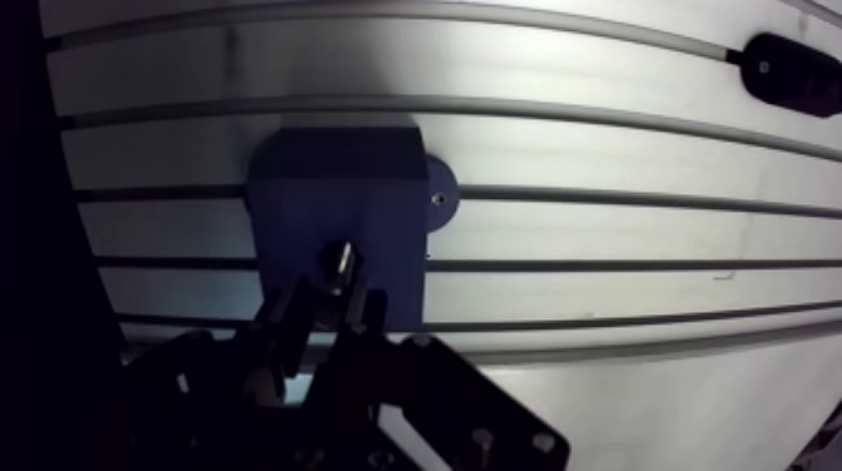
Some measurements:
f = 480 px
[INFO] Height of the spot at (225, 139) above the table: 0.0 cm
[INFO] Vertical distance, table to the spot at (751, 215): 0.0 cm
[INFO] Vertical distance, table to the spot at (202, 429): 18.8 cm
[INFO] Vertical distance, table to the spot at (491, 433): 18.4 cm
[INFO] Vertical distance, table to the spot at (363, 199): 7.0 cm
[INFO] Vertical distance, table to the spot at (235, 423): 18.4 cm
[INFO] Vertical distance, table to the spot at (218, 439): 19.0 cm
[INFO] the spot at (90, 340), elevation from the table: 3.1 cm
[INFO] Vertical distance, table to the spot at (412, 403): 16.0 cm
